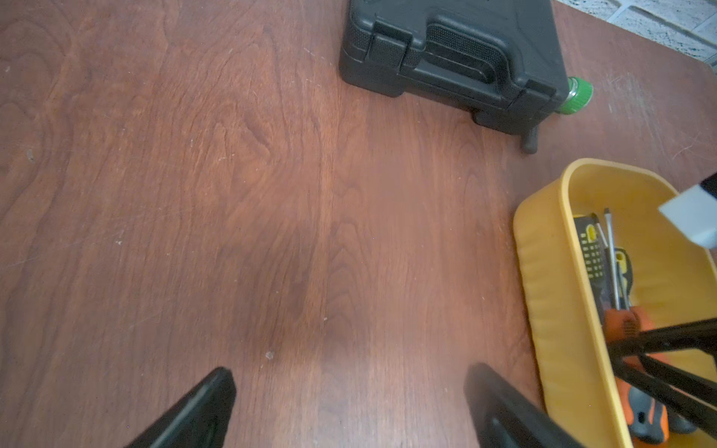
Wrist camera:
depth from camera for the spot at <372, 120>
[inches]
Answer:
10.2 in, roughly.
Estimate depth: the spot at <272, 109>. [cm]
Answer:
It's about 23.4 cm away.
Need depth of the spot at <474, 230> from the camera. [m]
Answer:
About 0.251 m from the camera.
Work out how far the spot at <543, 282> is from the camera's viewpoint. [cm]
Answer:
Looks like 21.8 cm.
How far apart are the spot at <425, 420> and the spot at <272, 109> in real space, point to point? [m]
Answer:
approx 0.279 m
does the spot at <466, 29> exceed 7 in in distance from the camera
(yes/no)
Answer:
Yes
